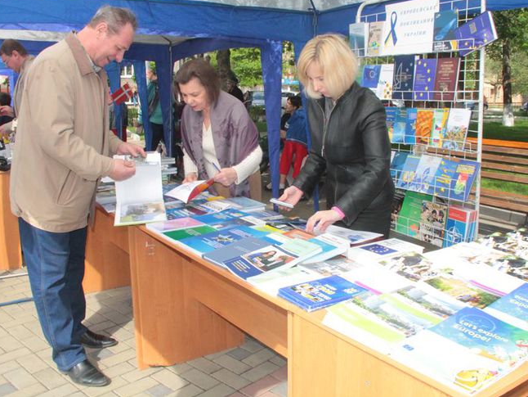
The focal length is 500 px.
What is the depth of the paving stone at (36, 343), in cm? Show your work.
Edges: (26, 345), (51, 347)
Physical size ≈ 15.5 cm
Size in the image = √((51 − 26)² + (347 − 345)²) = 25 px
Distance from the camera = focal length × physical size / size in the image = 500 × 15.5 / 25 = 310.0 cm
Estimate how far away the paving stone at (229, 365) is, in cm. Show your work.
Edges: (212, 360), (251, 366)
Physical size ≈ 22.4 cm
Size in the image = √((251 − 212)² + (366 − 360)²) = 39 px
Distance from the camera = focal length × physical size / size in the image = 500 × 22.4 / 39 = 287.2 cm
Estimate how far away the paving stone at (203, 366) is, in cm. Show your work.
Edges: (190, 372), (216, 362)
Physical size ≈ 16.2 cm
Size in the image = √((216 − 190)² + (372 − 362)²) = 28 px
Distance from the camera = focal length × physical size / size in the image = 500 × 16.2 / 28 = 289.3 cm
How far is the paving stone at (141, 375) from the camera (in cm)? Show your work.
Edges: (120, 375), (161, 373)
Physical size ≈ 22.2 cm
Size in the image = √((161 − 120)² + (375 − 373)²) = 41 px
Distance from the camera = focal length × physical size / size in the image = 500 × 22.2 / 41 = 270.7 cm
